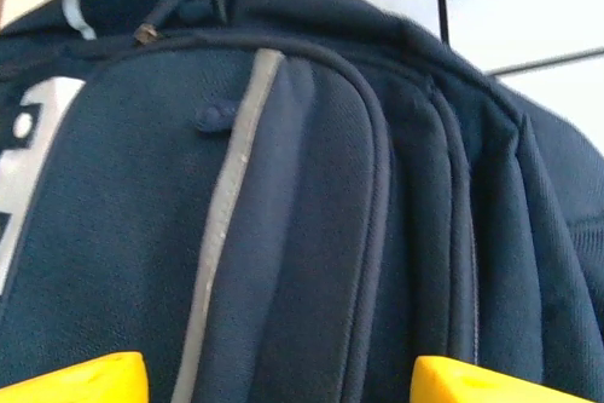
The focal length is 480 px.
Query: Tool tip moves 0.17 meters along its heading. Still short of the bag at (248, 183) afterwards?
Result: no
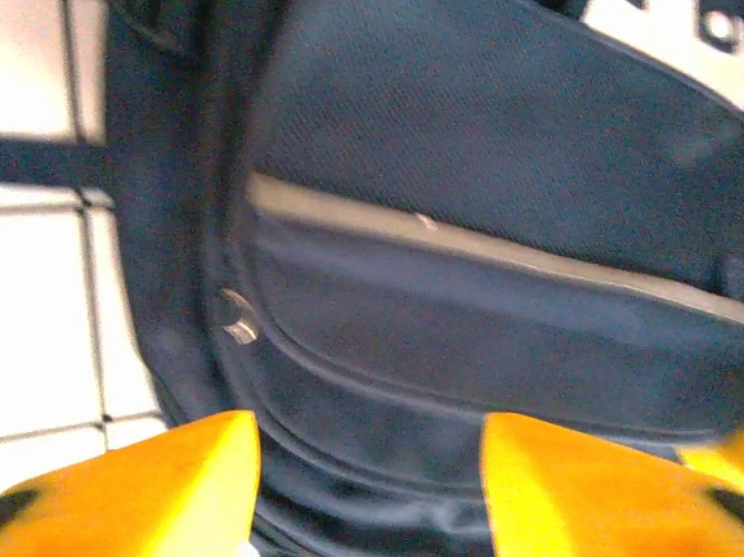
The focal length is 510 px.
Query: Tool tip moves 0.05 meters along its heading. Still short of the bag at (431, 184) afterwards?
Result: yes
